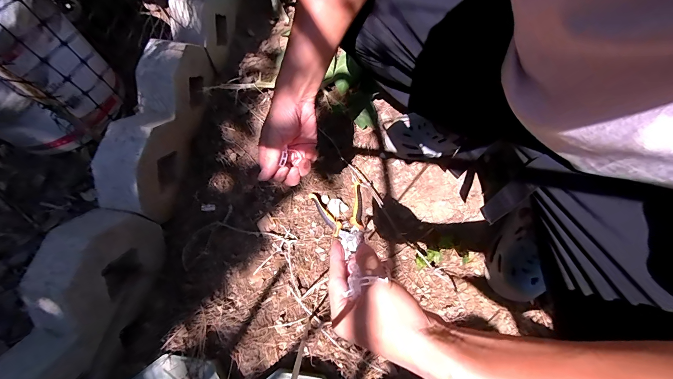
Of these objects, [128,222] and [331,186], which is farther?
[331,186]

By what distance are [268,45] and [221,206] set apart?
47.4 centimetres

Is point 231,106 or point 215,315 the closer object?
point 215,315

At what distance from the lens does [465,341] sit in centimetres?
24.0

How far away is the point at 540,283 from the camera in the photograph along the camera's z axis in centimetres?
53.1

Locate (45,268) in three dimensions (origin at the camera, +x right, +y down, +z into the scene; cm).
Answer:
(-41.2, 11.2, 42.0)

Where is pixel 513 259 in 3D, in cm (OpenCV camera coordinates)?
(32.4, 12.9, 54.5)

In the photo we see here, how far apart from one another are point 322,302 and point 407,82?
429 mm

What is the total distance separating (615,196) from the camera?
0.303 m

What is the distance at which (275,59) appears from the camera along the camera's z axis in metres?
0.802

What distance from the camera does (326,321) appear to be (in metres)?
0.554

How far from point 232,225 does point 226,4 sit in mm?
554

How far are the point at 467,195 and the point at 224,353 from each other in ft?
1.892

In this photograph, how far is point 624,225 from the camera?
294 mm

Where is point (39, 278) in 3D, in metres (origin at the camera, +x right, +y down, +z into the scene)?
(-0.416, 0.124, 0.416)

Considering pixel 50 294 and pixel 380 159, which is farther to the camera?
pixel 380 159

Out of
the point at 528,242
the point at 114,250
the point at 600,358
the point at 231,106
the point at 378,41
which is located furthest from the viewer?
the point at 231,106

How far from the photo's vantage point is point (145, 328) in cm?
54.7

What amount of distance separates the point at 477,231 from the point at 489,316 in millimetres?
162

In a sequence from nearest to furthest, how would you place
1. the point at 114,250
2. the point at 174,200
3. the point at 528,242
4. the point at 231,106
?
1. the point at 114,250
2. the point at 528,242
3. the point at 174,200
4. the point at 231,106

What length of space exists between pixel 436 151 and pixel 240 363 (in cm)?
57.9

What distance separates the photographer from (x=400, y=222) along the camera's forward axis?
639 millimetres

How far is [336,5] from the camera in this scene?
0.342 metres
